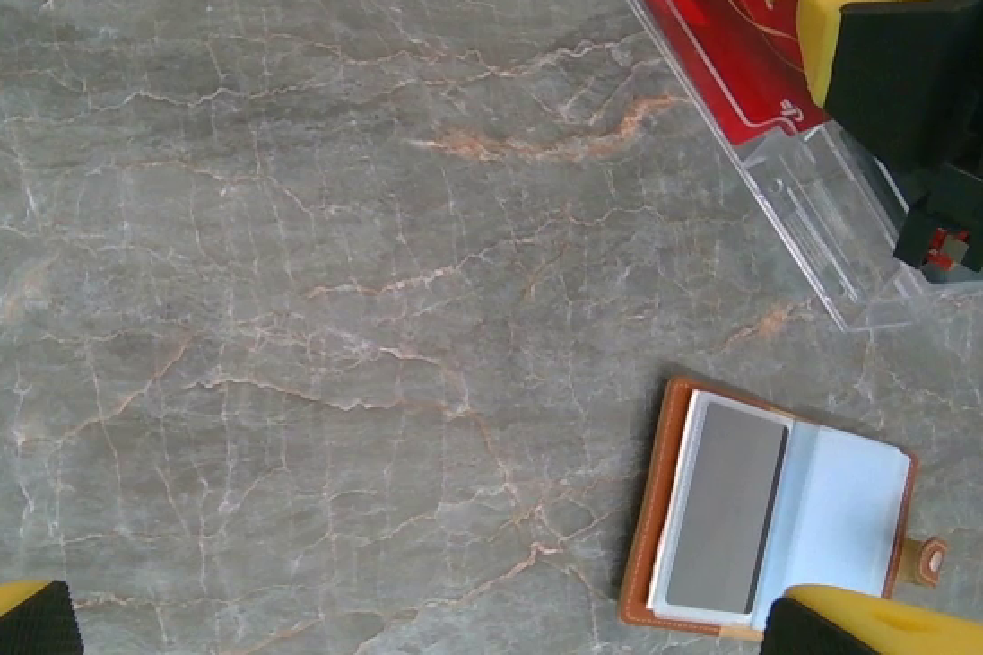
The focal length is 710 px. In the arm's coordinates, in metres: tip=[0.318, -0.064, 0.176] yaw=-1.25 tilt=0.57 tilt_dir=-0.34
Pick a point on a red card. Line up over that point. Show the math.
Red card: at (738, 4)
Going straight down, the gripper lands at: (253, 450)
Error right in the image: about 0.182 m
Error up in the image: about 0.166 m
Image right, in the arm's axes = (cos(yaw), sin(yaw)) = (cos(-1.25), sin(-1.25)) = (0.315, -0.949)
Image up, in the arm's axes = (-sin(yaw), cos(yaw)) = (0.949, 0.315)
Move = error right * image right + error up * image up = 0.182 * (0.315, -0.949) + 0.166 * (0.949, 0.315) = (0.215, -0.120) m
Goal = tip + move = (0.318, -0.064) + (0.215, -0.120) = (0.533, -0.184) m
Length of the move = sqrt(0.215^2 + (-0.120)^2) = 0.246 m
Lined up already (within 0.02 m)? 0.246 >= 0.02, so no
